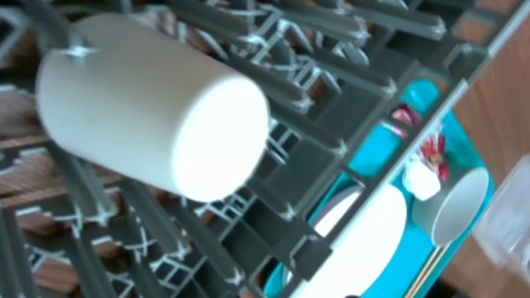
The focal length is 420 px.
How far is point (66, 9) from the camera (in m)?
0.205
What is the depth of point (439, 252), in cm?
70.6
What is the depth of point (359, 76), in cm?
28.5
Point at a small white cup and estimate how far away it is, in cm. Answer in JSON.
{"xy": [146, 107], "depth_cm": 16.3}
